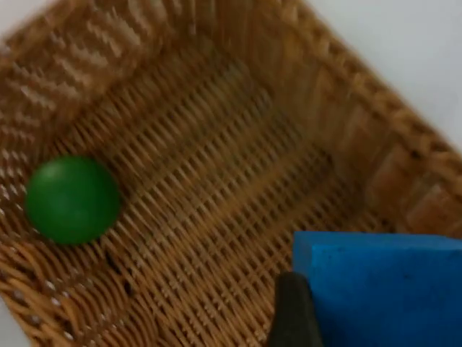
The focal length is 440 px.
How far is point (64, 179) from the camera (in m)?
0.217
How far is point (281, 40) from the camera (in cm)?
21.3
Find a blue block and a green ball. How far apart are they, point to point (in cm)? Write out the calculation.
Blue block: pixel (379, 290), depth ≈ 11.0 cm
Green ball: pixel (73, 199), depth ≈ 21.5 cm
Offset across the image ≈ 11.5 cm
Depth offset = 21.5 - 11.0 = 10.5 cm
Total distance = √(offset across the image² + depth offset²) = √(11.5² + 10.5²) = 15.6 cm
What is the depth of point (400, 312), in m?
0.110
